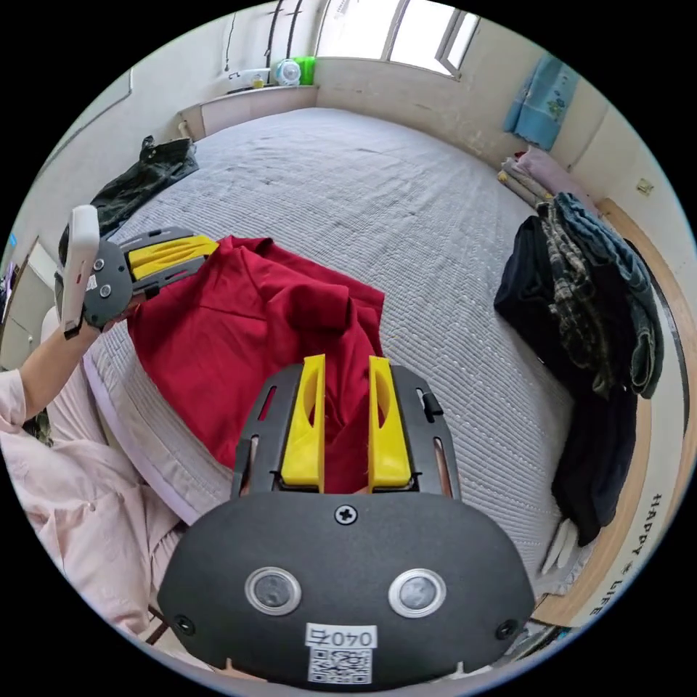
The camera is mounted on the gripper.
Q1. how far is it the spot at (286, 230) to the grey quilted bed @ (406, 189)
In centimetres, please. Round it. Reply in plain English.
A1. Straight-line distance, the spot at (286, 230) to the grey quilted bed @ (406, 189): 38 centimetres.

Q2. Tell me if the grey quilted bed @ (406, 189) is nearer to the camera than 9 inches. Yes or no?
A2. no

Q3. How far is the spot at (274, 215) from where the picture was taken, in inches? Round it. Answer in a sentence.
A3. The depth of the spot at (274, 215) is 13 inches.

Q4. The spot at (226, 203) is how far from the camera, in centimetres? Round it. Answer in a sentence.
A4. The spot at (226, 203) lies at roughly 33 centimetres from the camera.

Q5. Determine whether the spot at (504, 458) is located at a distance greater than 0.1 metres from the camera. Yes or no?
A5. yes

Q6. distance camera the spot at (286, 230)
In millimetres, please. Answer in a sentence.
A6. From where the picture was taken, the spot at (286, 230) is about 321 millimetres away.

